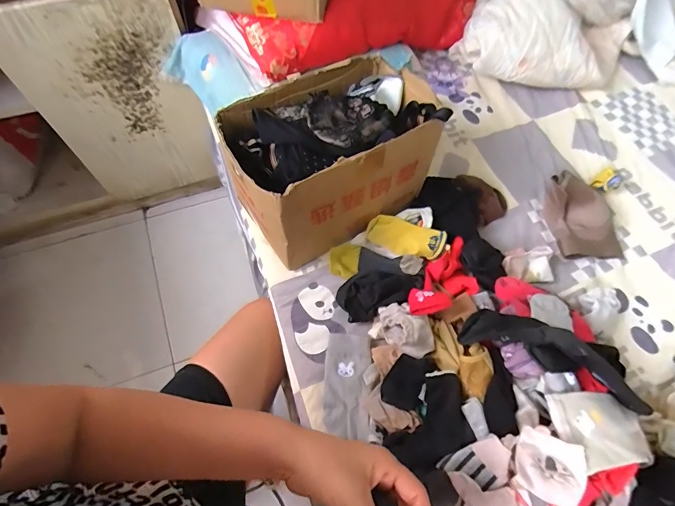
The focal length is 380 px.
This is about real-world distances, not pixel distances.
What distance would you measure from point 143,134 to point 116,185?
0.218 meters

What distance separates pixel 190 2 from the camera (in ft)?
2.739

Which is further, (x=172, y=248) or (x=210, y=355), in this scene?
(x=172, y=248)

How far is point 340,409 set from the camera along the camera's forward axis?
1.854ft

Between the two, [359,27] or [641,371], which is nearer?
[641,371]

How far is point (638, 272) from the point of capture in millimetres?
712

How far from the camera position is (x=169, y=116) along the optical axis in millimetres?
1002

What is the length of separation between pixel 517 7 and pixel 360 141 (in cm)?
59.3

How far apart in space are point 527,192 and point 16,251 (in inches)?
55.77

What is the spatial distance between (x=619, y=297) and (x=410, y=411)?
0.446m

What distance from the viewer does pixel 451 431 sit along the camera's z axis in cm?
49.8

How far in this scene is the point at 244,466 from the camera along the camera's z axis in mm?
337

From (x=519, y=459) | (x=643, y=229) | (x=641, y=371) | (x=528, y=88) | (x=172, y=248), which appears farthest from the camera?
(x=172, y=248)

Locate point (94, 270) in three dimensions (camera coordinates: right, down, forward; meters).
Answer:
(-0.768, 0.057, 1.205)

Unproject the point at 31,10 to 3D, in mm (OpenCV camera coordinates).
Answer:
(-556, -441, 692)

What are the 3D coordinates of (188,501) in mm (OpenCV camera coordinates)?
(-162, 269, 413)

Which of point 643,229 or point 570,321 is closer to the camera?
point 570,321

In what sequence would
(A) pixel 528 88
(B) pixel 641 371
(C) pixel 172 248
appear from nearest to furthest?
1. (B) pixel 641 371
2. (A) pixel 528 88
3. (C) pixel 172 248

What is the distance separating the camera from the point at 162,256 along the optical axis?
121.6 centimetres

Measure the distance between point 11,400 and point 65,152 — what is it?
1.123 meters

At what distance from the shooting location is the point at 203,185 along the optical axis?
1.246 m

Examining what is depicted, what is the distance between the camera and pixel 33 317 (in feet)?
3.822

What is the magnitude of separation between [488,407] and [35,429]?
0.483 m
